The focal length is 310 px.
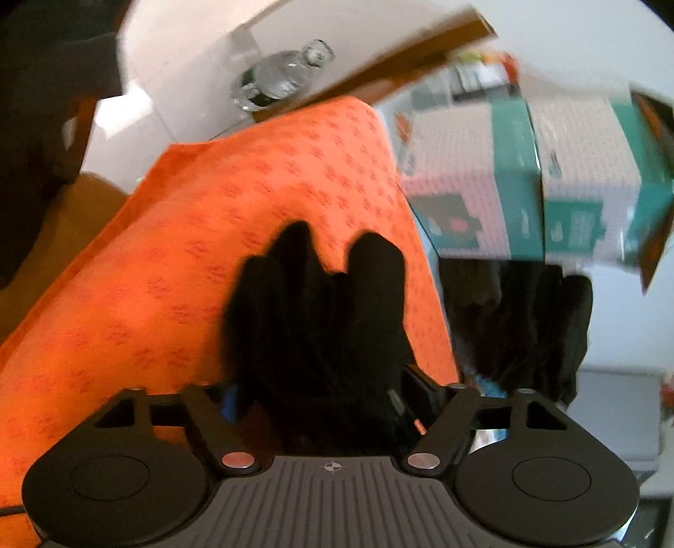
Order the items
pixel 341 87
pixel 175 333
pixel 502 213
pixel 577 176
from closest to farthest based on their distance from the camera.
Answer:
1. pixel 175 333
2. pixel 577 176
3. pixel 502 213
4. pixel 341 87

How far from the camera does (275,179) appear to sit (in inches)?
7.15

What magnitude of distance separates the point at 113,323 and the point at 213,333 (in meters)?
0.052

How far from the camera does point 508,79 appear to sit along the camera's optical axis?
1.780 feet

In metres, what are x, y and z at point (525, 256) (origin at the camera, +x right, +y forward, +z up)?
(0.242, 0.341, 0.041)

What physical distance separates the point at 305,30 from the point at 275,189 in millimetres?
974

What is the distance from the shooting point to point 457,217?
1.065 feet

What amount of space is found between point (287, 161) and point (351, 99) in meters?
0.131

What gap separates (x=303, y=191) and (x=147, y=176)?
0.322 m

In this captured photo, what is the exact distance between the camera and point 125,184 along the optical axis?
2.314 feet

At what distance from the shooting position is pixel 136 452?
5.5 cm

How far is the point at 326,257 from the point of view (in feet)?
0.718

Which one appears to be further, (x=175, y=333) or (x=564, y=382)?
(x=564, y=382)

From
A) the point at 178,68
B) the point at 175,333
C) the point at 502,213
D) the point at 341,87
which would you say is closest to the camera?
the point at 175,333

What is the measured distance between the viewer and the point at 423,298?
0.365m

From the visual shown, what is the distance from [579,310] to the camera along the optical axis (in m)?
0.359

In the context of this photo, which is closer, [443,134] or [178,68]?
[443,134]

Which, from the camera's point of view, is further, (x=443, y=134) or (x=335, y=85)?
(x=335, y=85)

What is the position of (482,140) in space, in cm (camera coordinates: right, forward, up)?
(15.4, 27.1, 15.3)

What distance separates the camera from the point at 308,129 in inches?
8.44

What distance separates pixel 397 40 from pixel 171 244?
3.063ft

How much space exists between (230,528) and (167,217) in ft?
0.497

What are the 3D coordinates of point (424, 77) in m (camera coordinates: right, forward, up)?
(0.139, 0.387, 0.324)
